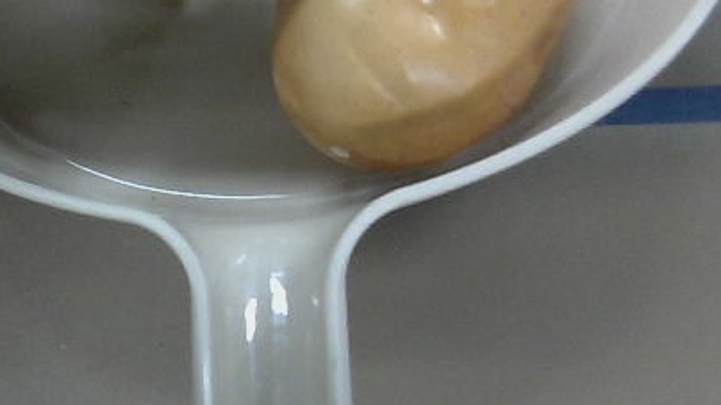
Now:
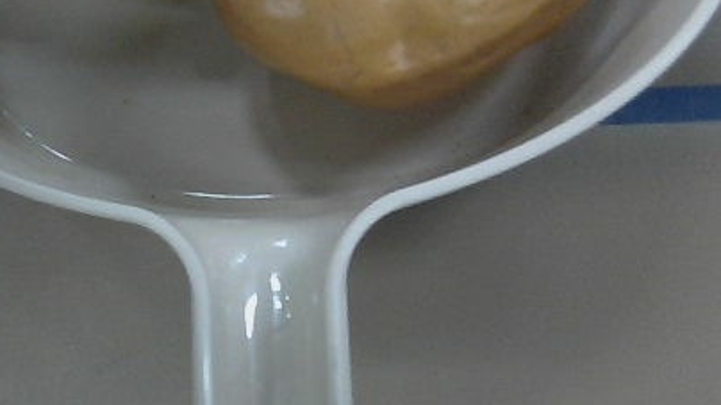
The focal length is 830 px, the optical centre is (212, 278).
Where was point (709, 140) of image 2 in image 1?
[701, 141]
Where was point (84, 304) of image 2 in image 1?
[75, 303]
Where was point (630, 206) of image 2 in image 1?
[622, 207]
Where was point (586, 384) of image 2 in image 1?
[577, 385]
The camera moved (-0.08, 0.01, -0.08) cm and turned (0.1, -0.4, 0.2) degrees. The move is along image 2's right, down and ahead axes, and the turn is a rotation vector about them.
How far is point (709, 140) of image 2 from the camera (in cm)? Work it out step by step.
In image 1: (701, 141)
Lens distortion: small
With the camera's turn undone = (701, 141) rotated by (-0.1, 0.4, -0.2) degrees = (708, 140)
Shift in x = 708 - 709 = -1 px, too small to triangulate
Estimated depth ≈ 23.0 cm
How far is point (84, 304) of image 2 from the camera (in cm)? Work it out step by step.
In image 1: (75, 303)
Lens distortion: small
With the camera's turn undone = (75, 303) rotated by (-0.1, 0.4, -0.2) degrees = (81, 305)
Shift in x = 81 - 84 = -3 px, too small to triangulate
Estimated depth ≈ 24.8 cm
